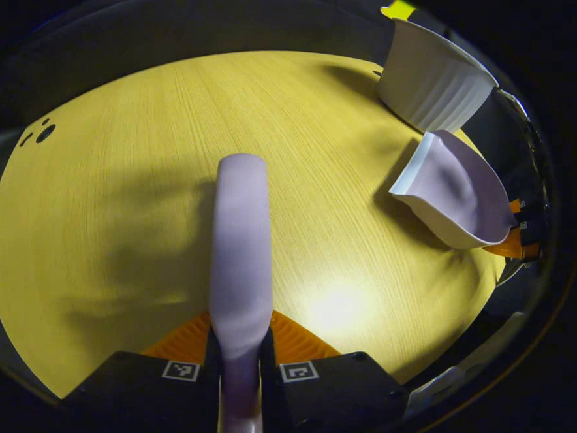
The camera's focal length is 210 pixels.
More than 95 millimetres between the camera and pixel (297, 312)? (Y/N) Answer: Y.
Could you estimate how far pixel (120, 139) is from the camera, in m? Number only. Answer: 0.179
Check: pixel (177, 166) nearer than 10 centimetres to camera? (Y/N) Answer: N.
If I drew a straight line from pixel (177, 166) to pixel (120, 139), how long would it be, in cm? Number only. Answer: 10.8
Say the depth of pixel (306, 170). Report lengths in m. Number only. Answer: 0.207
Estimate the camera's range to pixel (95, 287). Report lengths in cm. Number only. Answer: 12.4
